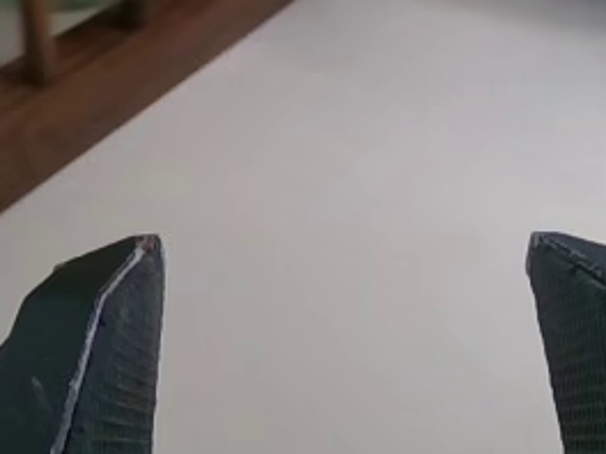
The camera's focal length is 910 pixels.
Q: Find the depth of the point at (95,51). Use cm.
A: Roughly 24.1 centimetres from the viewpoint.
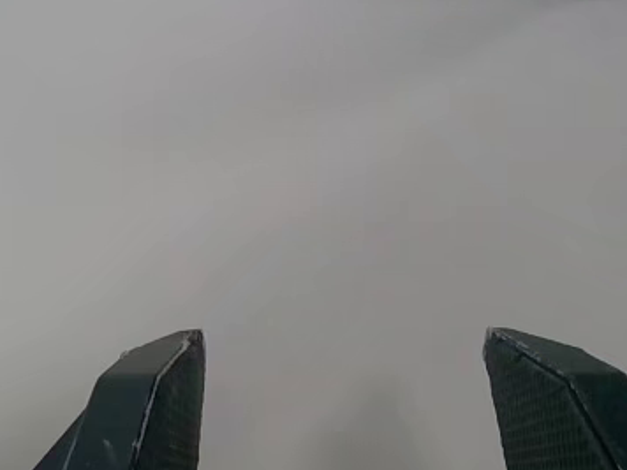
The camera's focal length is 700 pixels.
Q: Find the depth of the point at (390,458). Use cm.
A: Roughly 11.4 centimetres from the viewpoint.
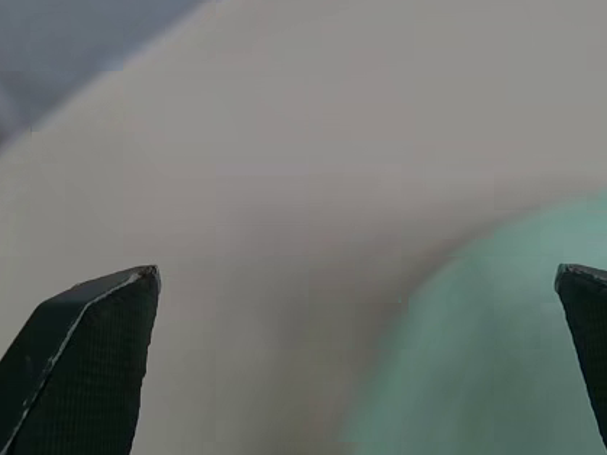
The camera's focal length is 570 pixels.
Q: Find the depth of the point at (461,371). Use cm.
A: Roughly 15.8 centimetres from the viewpoint.
